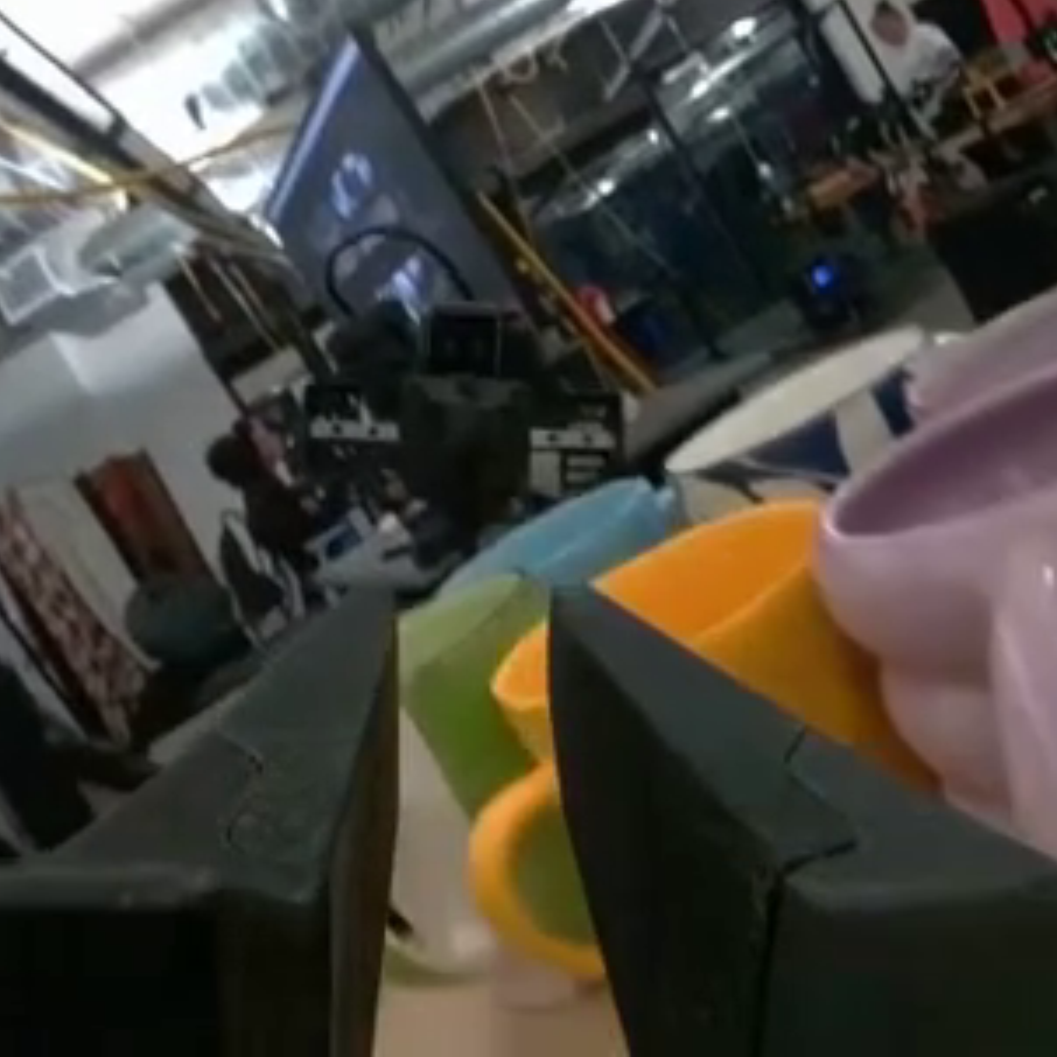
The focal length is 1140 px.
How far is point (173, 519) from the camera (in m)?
5.229
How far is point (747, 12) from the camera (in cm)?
523.1
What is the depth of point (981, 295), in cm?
500.7
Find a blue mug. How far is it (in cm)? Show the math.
Position in the image: (817, 421)
Opposite edges: (684, 492), (906, 387)
Span in pixels = sqrt((906 - 684)^2 + (492 - 387)^2) = 246 px
Real span ≈ 6.5 cm
Depth = focal length * real span / span in pixels = 1140 * 6.5 / 246 = 30.1 cm
